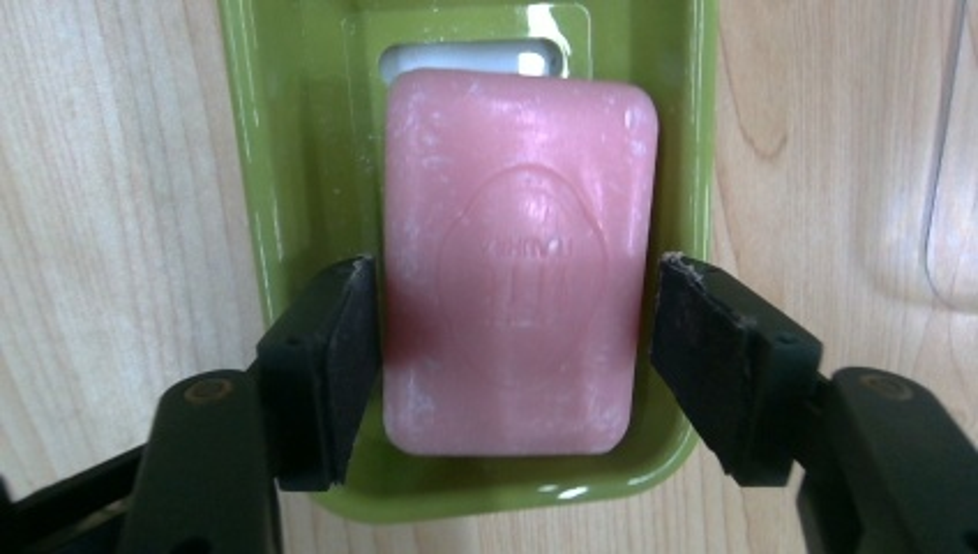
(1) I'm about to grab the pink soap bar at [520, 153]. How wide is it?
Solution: About 4.1 centimeters.
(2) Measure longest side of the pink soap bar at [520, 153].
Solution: About 6.9 centimeters.
